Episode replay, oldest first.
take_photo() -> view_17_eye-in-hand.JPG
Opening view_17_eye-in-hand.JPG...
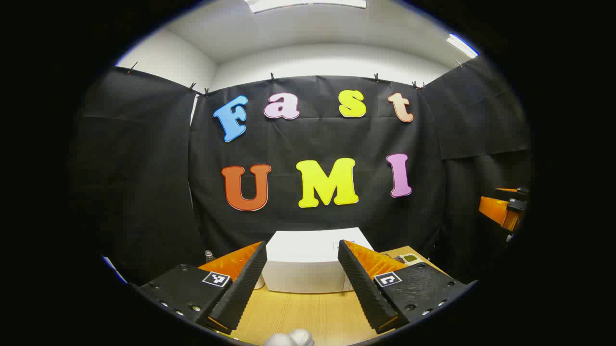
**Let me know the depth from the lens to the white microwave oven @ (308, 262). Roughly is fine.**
From the viewpoint of this photo, the white microwave oven @ (308, 262) is 0.40 m away.

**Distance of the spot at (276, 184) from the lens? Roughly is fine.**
The spot at (276, 184) has a depth from the camera of 0.83 m.

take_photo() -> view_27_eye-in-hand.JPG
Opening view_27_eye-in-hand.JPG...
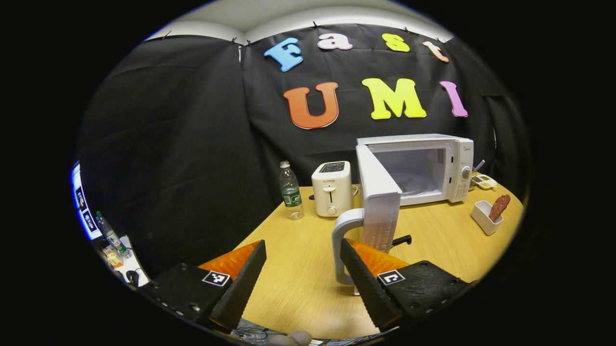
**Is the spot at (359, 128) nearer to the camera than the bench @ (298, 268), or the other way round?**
In the comparison between the bench @ (298, 268) and the spot at (359, 128), the closer to the camera is the bench @ (298, 268).

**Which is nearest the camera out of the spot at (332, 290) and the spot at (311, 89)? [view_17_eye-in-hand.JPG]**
In the depth comparison of the spot at (332, 290) and the spot at (311, 89), the closer one is the spot at (332, 290).

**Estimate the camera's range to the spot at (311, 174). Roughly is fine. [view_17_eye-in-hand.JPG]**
Looking through the camera, the spot at (311, 174) is about 0.84 m away.

